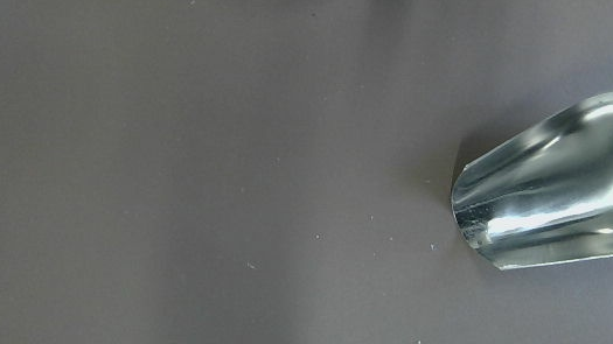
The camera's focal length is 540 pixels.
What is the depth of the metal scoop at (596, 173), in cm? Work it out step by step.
True span ≈ 9.8 cm
Edge pixels: (585, 100), (609, 256)
Span in pixels = √((609 − 585)² + (256 − 100)²) = 158 px
Depth = focal length × true span / span in pixels = 540 × 9.8 / 158 = 33.5 cm
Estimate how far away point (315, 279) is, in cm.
34.9
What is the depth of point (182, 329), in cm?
34.6
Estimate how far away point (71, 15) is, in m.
0.346
